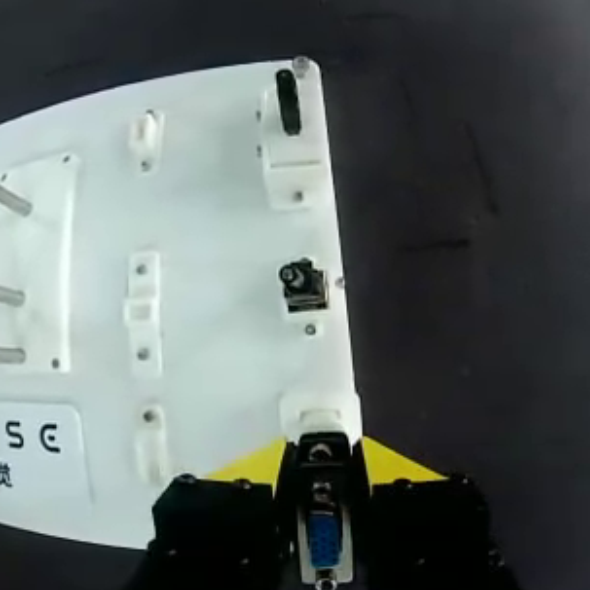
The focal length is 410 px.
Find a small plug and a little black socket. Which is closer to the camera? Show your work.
Small plug: pixel (324, 524), depth ≈ 8.7 cm
Little black socket: pixel (302, 285), depth ≈ 16.5 cm
Depths: 8.7 < 16.5
Closer: small plug
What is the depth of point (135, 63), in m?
0.209
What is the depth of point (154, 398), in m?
0.174
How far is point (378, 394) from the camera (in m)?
0.189
